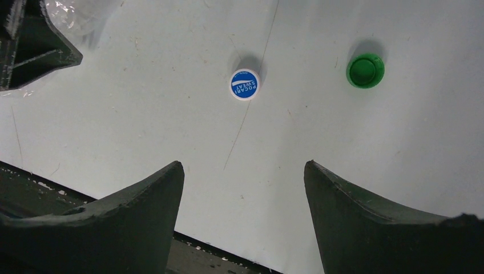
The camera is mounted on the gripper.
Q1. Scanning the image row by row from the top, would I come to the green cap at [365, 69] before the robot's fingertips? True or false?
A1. true

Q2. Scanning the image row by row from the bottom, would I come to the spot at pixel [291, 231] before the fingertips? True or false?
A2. true

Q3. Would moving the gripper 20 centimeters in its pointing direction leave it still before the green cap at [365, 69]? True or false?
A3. false

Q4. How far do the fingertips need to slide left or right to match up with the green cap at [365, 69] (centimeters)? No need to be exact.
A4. 11 centimeters to the right

